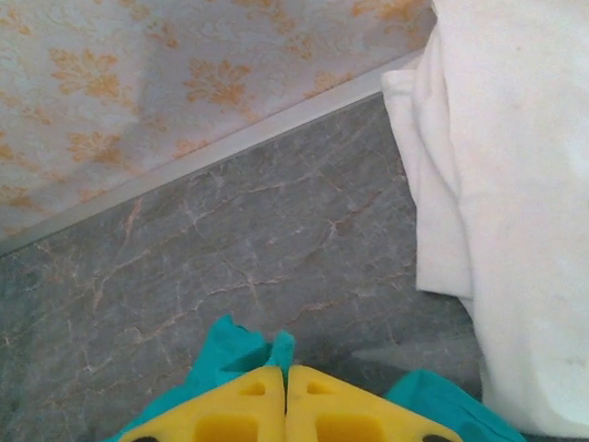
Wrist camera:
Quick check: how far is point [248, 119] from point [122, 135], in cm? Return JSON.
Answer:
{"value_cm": 11.3}
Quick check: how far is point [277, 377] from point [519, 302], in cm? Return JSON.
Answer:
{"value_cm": 15.0}
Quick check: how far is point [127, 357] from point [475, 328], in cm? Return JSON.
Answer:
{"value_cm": 25.7}
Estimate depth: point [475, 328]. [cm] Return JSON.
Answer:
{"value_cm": 19.9}
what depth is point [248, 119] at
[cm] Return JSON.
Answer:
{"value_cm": 36.9}
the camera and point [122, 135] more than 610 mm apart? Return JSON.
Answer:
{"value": false}
